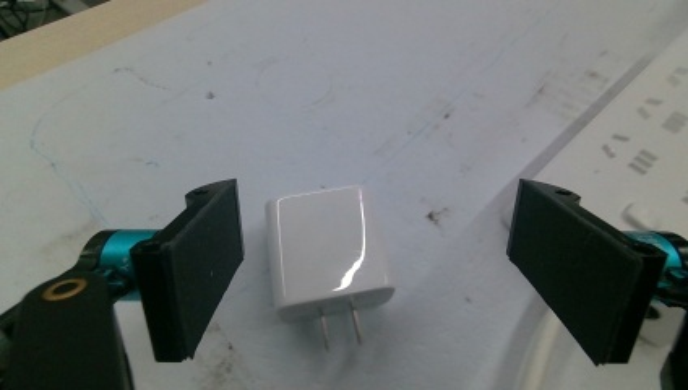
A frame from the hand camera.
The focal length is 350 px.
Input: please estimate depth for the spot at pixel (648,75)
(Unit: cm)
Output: 20.7
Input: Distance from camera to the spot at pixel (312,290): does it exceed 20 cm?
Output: no
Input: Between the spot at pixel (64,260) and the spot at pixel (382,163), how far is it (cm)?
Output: 16.3
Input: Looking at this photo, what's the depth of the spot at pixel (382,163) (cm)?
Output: 20.0
